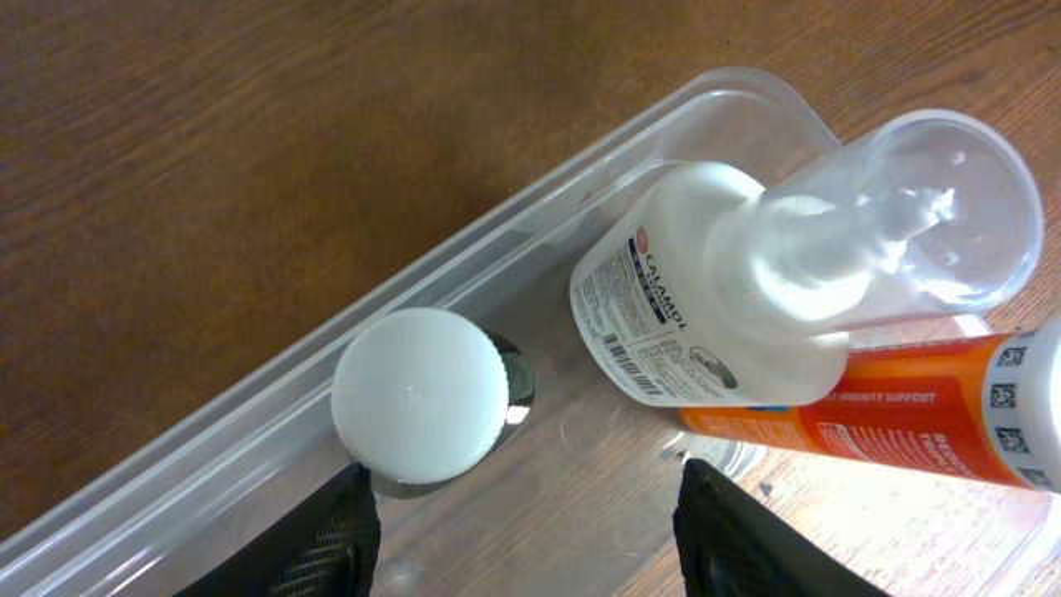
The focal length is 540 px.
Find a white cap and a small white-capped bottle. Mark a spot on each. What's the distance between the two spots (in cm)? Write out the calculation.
White cap: at (421, 382), depth: about 9.0 cm
Small white-capped bottle: at (735, 274), depth: about 10.7 cm
Difference in the image plane: about 6.2 cm
Depth difference = 10.7 - 9.0 = 1.7 cm
Distance = sqrt(difference in the image plane^2 + depth difference^2) = sqrt(6.2^2 + 1.7^2) = 6.4 cm
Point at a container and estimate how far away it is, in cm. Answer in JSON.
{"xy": [551, 523], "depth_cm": 20.2}
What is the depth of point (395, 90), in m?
0.22
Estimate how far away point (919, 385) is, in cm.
10.8
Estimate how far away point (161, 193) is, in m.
0.20
